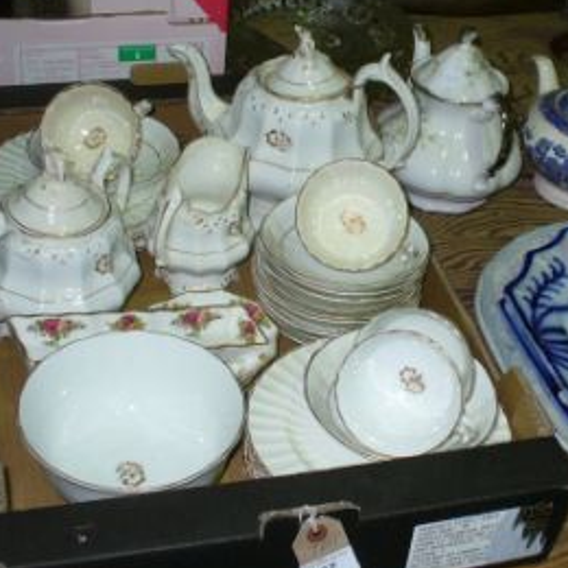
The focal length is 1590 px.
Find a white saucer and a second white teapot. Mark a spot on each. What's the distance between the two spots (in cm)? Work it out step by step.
White saucer: pixel (300, 427), depth: about 121.0 cm
Second white teapot: pixel (298, 116), depth: about 135.4 cm
Offset across the image: about 25.2 cm
Depth offset = 135.4 - 121.0 = 14.4 cm
Straight-line distance = sqrt(offset across the image^2 + depth offset^2) = sqrt(25.2^2 + 14.4^2) = 29.0 cm
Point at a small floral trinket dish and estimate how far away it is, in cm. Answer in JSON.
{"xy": [171, 320], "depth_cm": 124.9}
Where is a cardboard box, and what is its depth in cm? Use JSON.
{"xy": [243, 510], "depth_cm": 106.9}
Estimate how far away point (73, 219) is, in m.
1.230
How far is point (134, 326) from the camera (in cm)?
123.9
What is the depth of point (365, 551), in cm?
111.5
